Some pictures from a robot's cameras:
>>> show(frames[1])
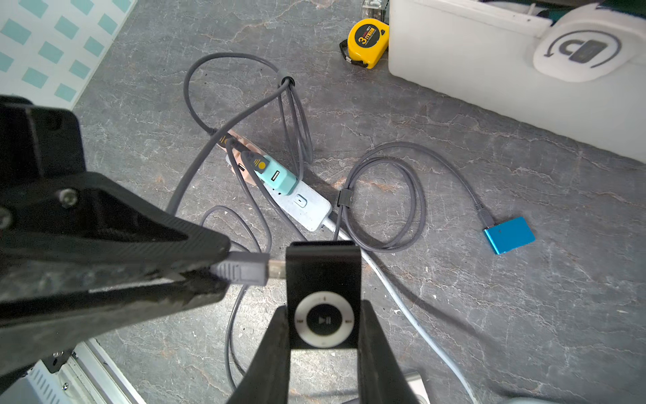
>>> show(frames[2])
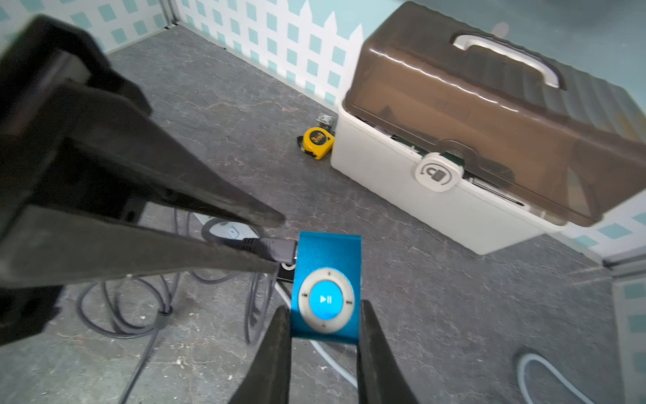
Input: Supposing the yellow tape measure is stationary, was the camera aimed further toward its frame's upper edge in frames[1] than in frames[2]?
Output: no
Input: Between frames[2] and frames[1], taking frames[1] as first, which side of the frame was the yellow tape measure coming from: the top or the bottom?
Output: the top
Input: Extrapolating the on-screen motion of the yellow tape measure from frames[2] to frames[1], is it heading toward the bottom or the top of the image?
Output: the top
